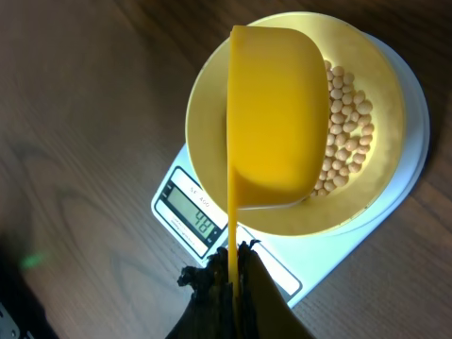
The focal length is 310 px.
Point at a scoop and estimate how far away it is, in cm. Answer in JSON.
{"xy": [271, 118], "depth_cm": 8.9}
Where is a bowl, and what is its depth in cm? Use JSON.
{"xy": [388, 103], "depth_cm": 14.7}
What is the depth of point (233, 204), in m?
0.09
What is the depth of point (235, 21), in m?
0.26
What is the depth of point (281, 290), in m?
0.23
